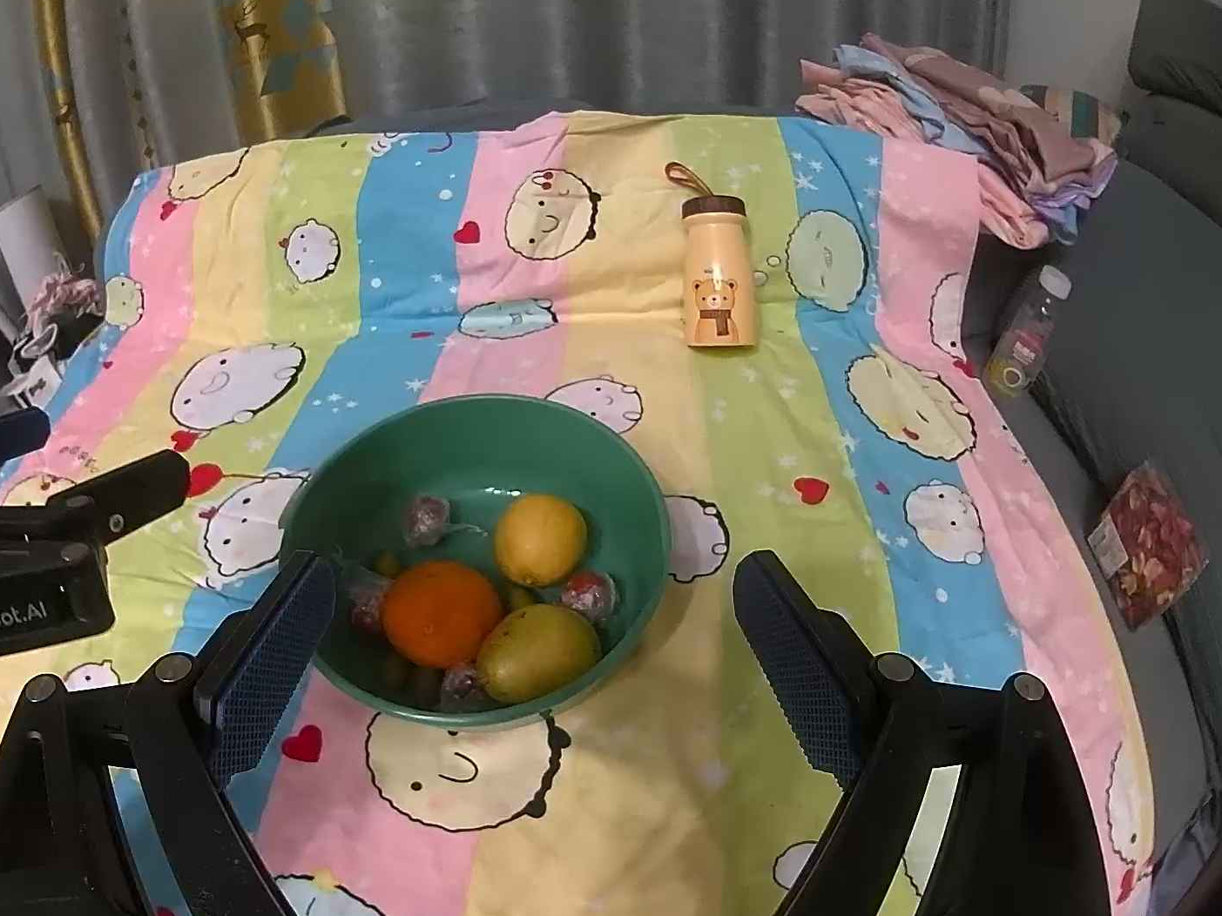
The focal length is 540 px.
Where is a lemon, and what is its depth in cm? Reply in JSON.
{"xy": [542, 533], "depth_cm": 29.7}
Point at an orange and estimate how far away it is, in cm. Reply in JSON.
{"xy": [441, 608], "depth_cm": 25.4}
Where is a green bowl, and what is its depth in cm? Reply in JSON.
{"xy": [484, 450], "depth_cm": 35.4}
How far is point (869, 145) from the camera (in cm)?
45.3
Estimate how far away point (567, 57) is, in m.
0.782
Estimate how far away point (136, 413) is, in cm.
48.5
